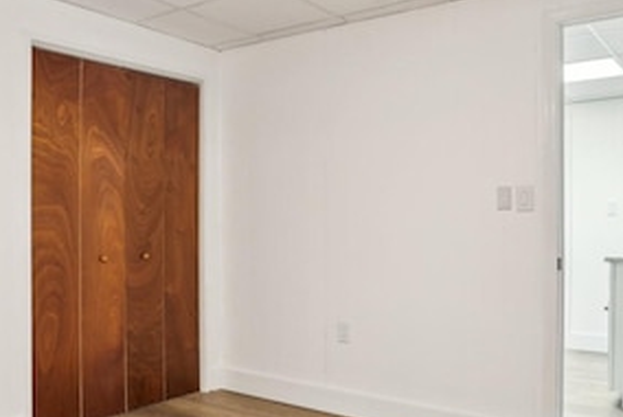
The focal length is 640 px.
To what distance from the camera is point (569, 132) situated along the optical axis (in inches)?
244

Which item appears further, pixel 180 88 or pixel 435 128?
pixel 180 88

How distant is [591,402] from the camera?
13.5 ft

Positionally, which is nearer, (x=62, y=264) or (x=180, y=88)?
(x=62, y=264)

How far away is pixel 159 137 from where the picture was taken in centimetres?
407

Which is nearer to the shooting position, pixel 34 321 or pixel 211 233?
pixel 34 321

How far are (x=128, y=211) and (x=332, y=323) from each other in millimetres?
1431

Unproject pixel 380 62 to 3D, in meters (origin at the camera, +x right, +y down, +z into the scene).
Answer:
(0.40, -0.85, 3.78)

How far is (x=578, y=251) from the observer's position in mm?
6082

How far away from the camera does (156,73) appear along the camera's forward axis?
160 inches

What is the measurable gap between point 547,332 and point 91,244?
8.29 ft

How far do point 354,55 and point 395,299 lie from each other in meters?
1.48

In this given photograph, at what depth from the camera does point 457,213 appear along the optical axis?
11.4 feet

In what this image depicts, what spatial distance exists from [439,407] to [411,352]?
0.33m

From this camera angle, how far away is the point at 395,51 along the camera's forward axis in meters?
3.73

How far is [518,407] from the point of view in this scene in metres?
3.22

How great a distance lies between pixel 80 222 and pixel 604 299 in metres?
4.65

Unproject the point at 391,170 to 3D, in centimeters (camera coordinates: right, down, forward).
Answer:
(46, -22, 373)

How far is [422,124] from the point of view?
362 cm

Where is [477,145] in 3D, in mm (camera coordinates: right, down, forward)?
(874, -324, 3426)

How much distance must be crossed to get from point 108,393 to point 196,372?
730 millimetres
